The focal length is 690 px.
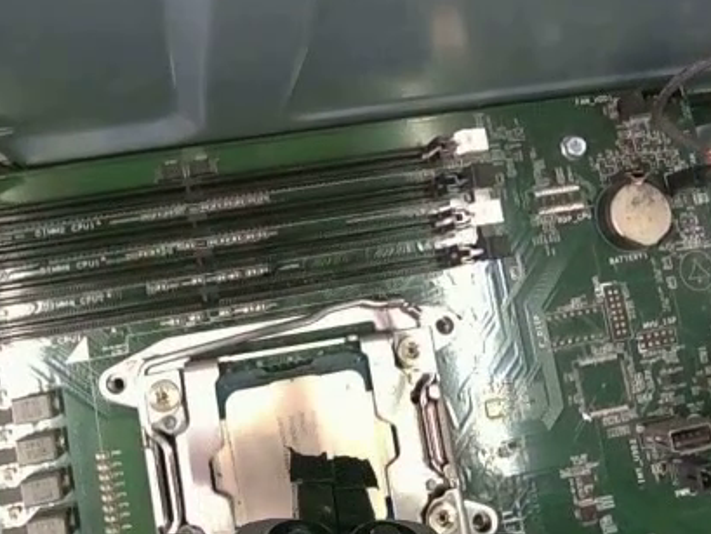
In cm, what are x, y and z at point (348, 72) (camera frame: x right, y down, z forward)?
(-0.2, -4.8, 16.7)

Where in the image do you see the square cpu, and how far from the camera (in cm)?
(301, 430), 19.0 cm

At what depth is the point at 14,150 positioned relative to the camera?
179 mm

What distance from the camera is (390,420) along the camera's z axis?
0.643ft

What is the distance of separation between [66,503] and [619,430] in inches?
6.35

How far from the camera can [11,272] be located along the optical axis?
0.595ft

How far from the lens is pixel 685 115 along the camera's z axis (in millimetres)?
233

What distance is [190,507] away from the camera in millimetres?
184

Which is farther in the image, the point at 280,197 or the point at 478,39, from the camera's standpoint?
the point at 280,197

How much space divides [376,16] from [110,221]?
0.097 metres

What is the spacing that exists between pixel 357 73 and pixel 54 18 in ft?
0.253

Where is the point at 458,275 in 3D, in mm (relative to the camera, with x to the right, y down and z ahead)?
(30, 2, 211)

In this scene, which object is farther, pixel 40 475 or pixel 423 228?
pixel 423 228

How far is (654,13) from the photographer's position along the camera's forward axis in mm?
167

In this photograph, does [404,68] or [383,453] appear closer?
[404,68]

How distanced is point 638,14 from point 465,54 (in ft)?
0.134

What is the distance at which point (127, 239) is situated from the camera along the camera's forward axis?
189mm

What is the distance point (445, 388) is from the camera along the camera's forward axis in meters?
0.207
